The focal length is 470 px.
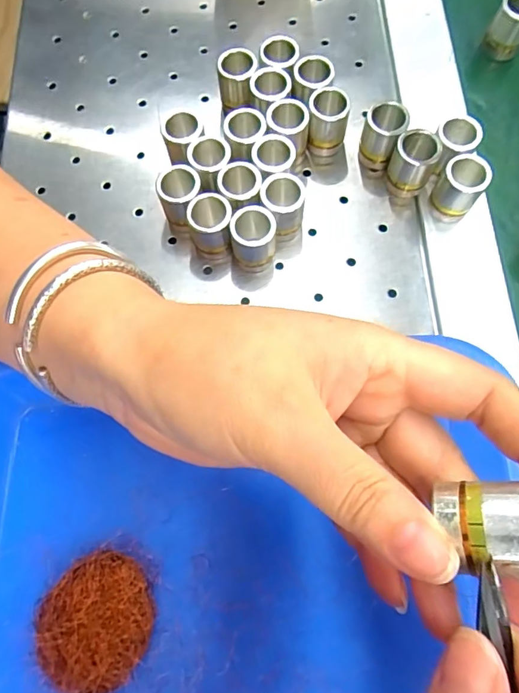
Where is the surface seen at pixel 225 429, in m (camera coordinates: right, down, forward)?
(-0.009, 0.022, 0.127)

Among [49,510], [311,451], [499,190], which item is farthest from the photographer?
[499,190]

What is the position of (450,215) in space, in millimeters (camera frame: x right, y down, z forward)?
(105, -72, 261)

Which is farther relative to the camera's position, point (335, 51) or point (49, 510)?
point (335, 51)

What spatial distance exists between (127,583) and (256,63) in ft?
0.893

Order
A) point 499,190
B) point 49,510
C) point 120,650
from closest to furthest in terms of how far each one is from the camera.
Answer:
point 120,650
point 49,510
point 499,190

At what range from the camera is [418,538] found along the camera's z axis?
11.8 cm

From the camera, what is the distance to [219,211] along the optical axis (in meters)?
0.244

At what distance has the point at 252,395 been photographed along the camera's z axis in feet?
0.417

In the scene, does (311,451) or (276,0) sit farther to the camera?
(276,0)

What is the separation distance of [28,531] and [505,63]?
0.389m

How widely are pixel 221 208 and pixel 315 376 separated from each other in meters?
0.139

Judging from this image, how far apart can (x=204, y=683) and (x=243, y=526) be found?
0.064 m

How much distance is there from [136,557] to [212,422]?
11.6 centimetres

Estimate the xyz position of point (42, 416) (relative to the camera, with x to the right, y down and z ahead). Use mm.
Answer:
(-110, 35, 240)

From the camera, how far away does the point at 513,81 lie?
0.302 meters

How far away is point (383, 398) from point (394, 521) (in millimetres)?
38

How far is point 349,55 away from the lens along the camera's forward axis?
30.1cm

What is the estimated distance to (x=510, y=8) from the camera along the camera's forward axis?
282 mm

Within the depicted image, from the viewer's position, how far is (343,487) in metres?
0.121

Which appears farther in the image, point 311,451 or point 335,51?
point 335,51

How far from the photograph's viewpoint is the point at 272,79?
262 millimetres

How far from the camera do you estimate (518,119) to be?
0.293 m
